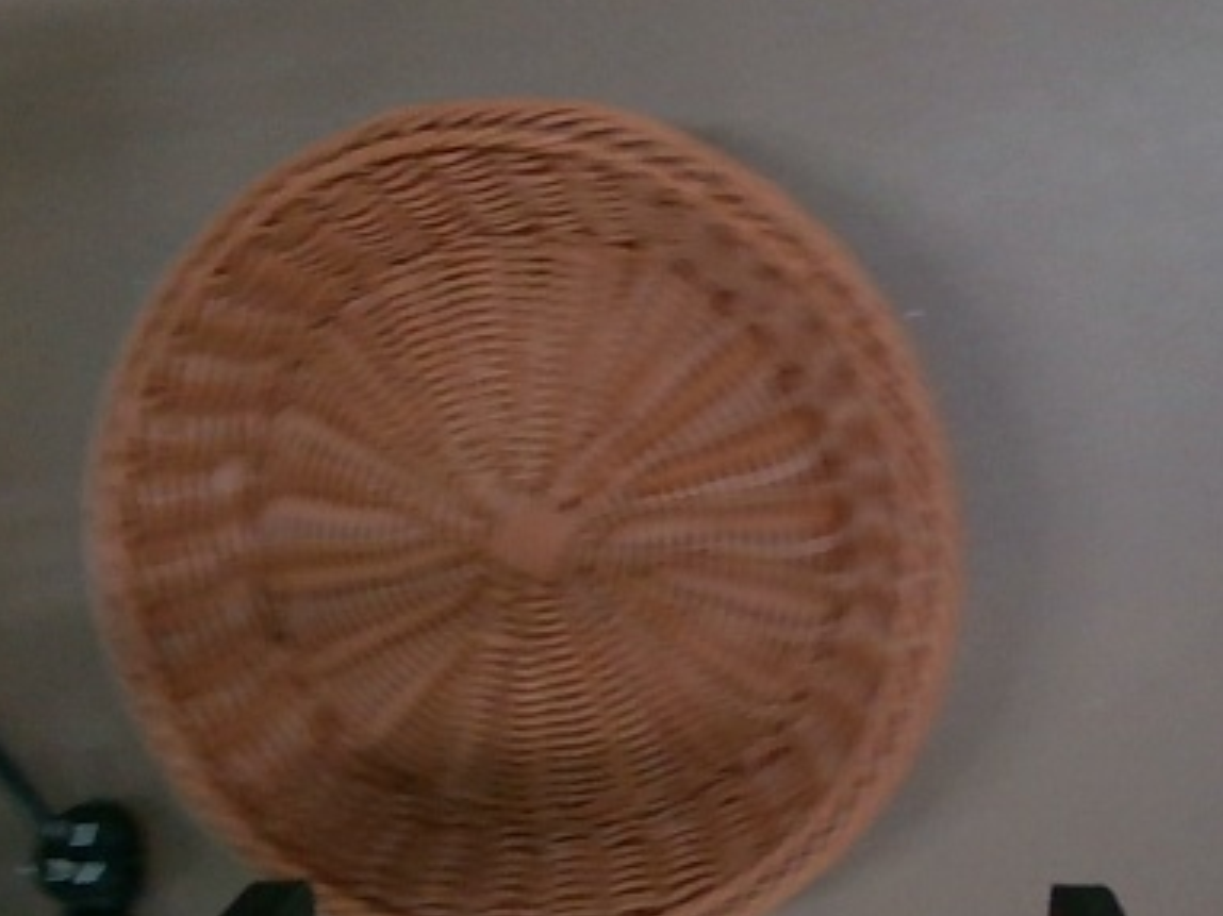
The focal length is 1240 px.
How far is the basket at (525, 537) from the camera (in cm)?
42.0
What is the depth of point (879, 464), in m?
0.406
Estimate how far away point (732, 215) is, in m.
0.384
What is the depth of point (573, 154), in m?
0.389
